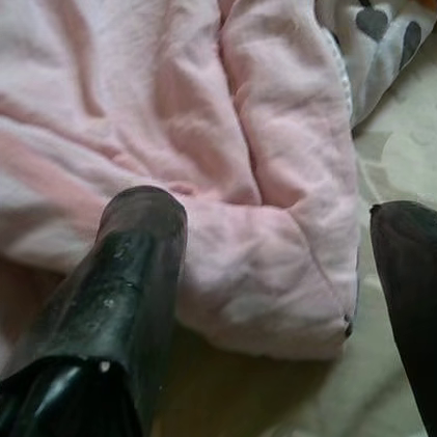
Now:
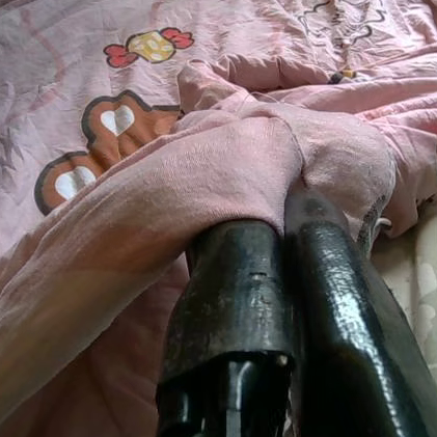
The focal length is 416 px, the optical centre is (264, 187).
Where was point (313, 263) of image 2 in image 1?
on the gripper
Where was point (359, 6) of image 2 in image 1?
out of view
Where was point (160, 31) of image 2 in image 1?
out of view
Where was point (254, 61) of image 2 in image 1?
out of view
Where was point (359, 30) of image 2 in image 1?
out of view
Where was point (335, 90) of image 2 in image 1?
out of view
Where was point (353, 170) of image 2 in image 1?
out of view
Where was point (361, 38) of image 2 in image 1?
out of view
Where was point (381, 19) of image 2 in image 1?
out of view
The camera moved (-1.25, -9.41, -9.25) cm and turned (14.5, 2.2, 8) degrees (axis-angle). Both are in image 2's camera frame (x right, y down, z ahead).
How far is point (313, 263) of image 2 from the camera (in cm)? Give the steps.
Same point in image 1: it moves with the camera, so can't triangulate
Depth by eye: about 6.4 cm
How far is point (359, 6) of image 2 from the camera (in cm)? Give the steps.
Same point in image 1: out of view, so can't triangulate
Depth by eye: about 59.4 cm
